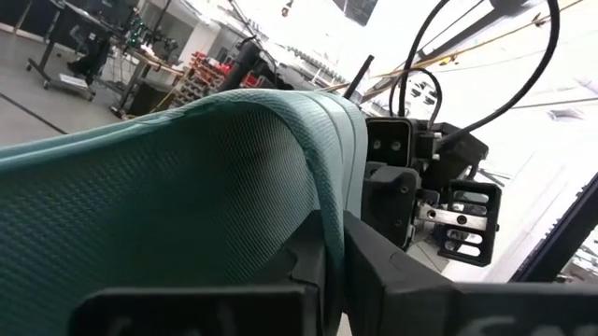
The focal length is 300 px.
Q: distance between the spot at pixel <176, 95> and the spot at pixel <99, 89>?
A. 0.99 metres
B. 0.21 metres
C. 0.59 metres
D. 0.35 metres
A.
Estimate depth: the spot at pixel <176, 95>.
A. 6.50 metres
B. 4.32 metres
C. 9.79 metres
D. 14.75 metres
B.
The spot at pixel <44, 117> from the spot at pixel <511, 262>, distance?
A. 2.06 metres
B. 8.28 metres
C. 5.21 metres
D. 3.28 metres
C.
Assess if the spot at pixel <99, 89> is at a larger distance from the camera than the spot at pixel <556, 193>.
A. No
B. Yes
B.
